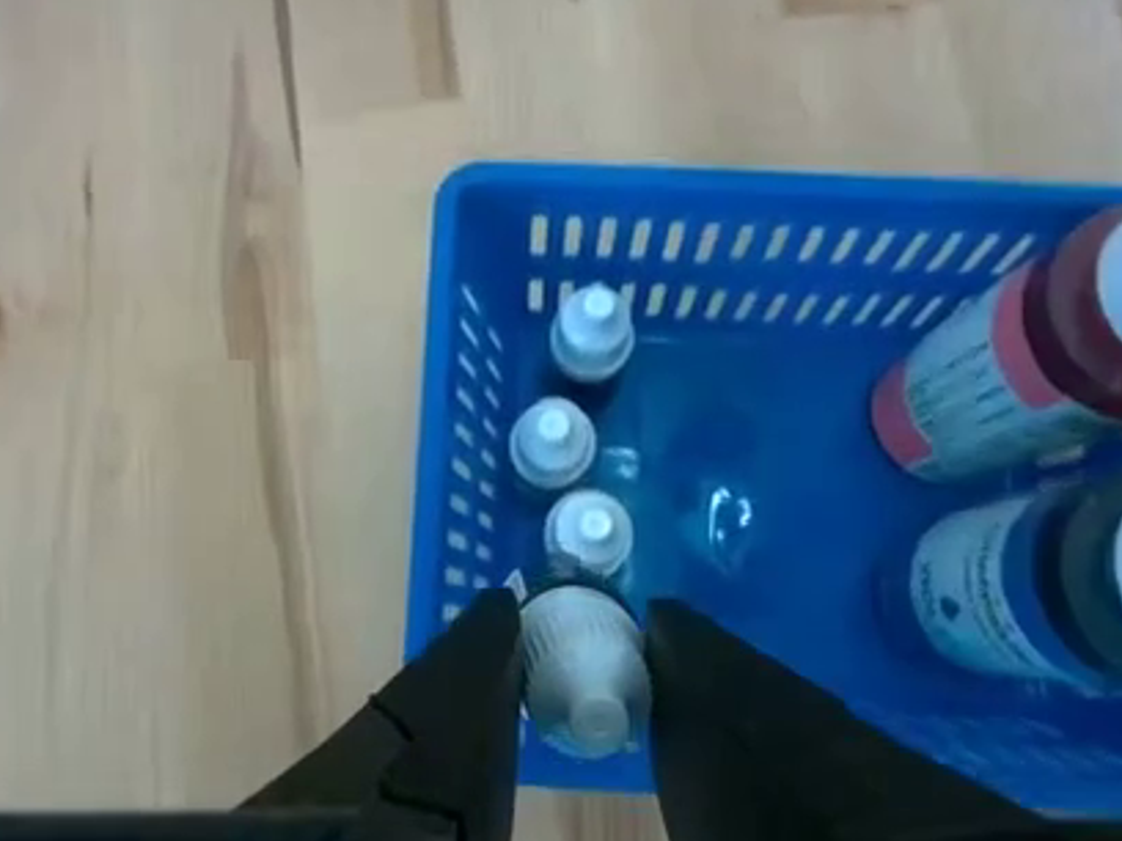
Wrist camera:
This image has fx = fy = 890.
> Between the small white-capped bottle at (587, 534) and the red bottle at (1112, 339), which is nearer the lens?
red bottle
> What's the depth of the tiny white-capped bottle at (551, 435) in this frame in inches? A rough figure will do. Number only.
7
